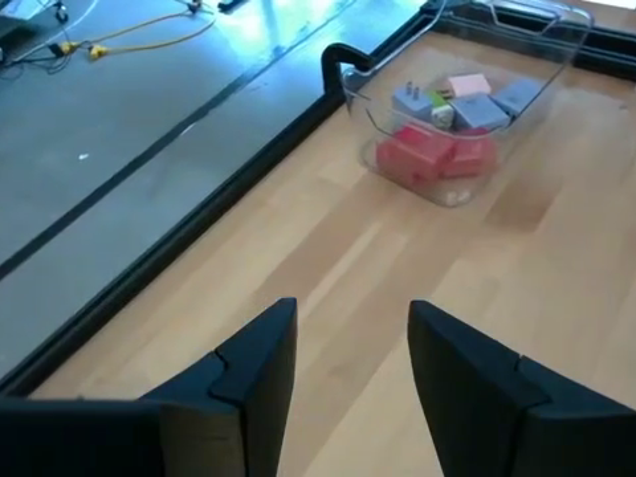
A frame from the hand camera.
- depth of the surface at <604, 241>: 41.4 centimetres
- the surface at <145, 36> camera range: 253.8 centimetres
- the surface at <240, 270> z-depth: 43.8 centimetres
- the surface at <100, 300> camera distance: 41.7 centimetres
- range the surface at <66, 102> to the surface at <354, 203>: 228.8 centimetres
